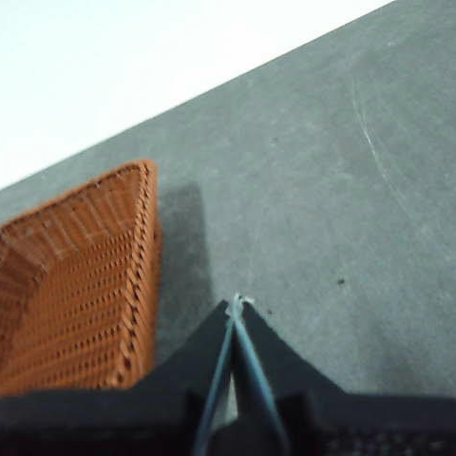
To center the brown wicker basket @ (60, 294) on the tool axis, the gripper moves 16 centimeters left and 13 centimeters down.
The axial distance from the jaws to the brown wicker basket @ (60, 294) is 23 centimeters.
